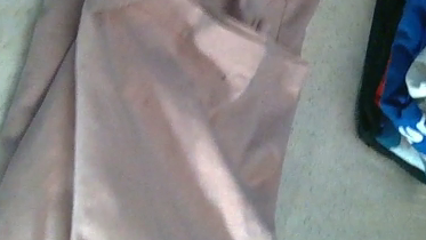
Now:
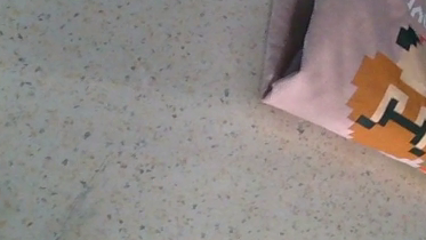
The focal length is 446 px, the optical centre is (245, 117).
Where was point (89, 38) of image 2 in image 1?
out of view
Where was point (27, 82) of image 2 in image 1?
out of view
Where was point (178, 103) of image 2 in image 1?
out of view
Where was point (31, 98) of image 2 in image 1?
out of view
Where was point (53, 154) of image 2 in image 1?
out of view
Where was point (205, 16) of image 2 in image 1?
out of view
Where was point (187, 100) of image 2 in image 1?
out of view
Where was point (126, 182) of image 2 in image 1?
out of view
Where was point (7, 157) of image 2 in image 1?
out of view
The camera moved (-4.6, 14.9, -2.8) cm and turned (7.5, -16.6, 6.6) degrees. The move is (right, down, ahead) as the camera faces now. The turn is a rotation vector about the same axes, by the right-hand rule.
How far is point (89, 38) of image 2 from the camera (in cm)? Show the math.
Match in image 1: out of view, so can't triangulate
Estimated depth ≈ 25.7 cm
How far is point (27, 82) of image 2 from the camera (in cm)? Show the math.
Match in image 1: out of view, so can't triangulate
Estimated depth ≈ 23.7 cm
